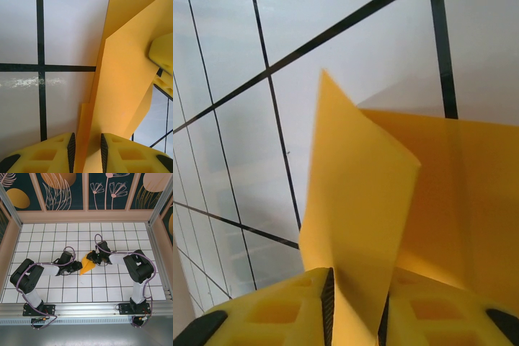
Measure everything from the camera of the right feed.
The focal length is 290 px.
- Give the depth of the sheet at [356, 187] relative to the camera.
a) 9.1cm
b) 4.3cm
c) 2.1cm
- a) 9.1cm
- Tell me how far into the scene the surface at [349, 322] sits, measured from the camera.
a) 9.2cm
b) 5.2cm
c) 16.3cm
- a) 9.2cm
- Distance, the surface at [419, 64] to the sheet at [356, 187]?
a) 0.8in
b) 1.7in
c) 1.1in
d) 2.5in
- b) 1.7in
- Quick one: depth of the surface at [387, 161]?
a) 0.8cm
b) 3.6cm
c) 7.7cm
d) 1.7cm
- c) 7.7cm
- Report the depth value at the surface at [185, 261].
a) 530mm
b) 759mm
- a) 530mm
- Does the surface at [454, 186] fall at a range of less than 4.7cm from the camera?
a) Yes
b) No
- b) No
